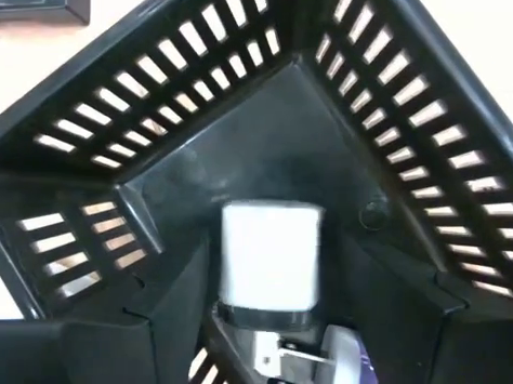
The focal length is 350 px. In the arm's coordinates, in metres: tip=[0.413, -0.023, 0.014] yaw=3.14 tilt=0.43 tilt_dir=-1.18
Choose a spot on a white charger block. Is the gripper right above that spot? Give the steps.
White charger block: pixel (268, 279)
Spot straight below the gripper: (282, 249)
Offset right in the picture ≈ -0.003 m
Offset up in the picture ≈ -0.006 m
Picture right, in the arm's axes = (cos(yaw), sin(yaw)) = (cos(3.14), sin(3.14)) = (-1.000, 0.002)
Picture up, in the arm's axes = (-sin(yaw), cos(yaw)) = (-0.002, -1.000)
Move = offset right * picture right + offset up * picture up = -0.003 * (-1.000, 0.002) + (-0.006) * (-0.002, -1.000) = (0.003, 0.006) m
New position = tip + move = (0.413, -0.023) + (0.003, 0.006) = (0.416, -0.017) m
Distance to move = sqrt(0.003^2 + 0.006^2) = 0.007 m
Lined up (within 0.02 m)? 0.007 < 0.02, so yes
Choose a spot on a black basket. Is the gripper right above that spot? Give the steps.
Black basket: pixel (303, 97)
Spot straight below the gripper: (282, 249)
Offset right in the picture ≈ 0.007 m
Offset up in the picture ≈ 0.052 m
Picture right, in the arm's axes = (cos(yaw), sin(yaw)) = (cos(3.14), sin(3.14)) = (-1.000, 0.002)
Picture up, in the arm's axes = (-sin(yaw), cos(yaw)) = (-0.002, -1.000)
Move = offset right * picture right + offset up * picture up = 0.007 * (-1.000, 0.002) + 0.052 * (-0.002, -1.000) = (-0.007, -0.052) m
New position = tip + move = (0.413, -0.023) + (-0.007, -0.052) = (0.406, -0.075) m
Distance to move = sqrt((-0.007)^2 + (-0.052)^2) = 0.052 m
Lined up (within 0.02 m)? 0.052 >= 0.02, so no
